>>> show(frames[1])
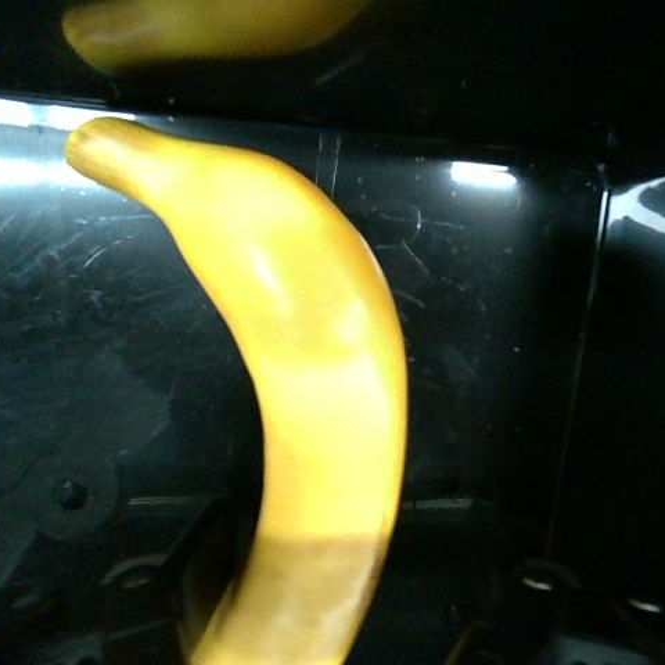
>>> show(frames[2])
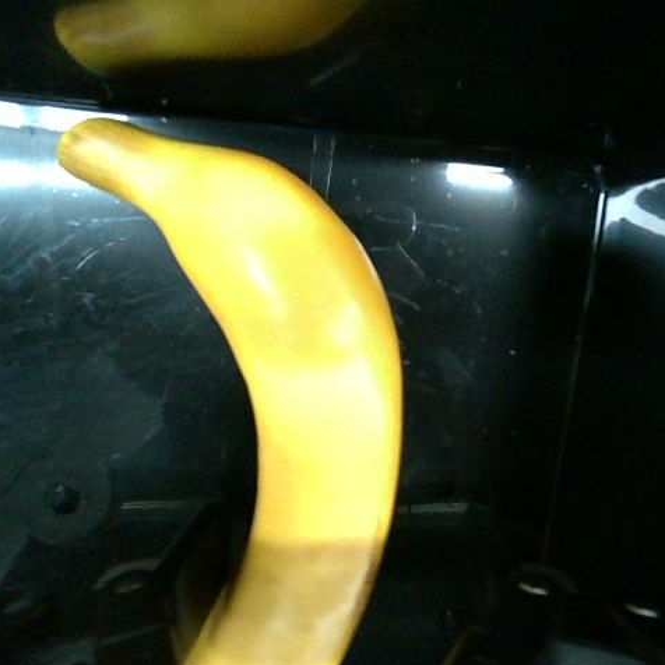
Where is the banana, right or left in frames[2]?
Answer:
left
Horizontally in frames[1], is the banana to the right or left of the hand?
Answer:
left
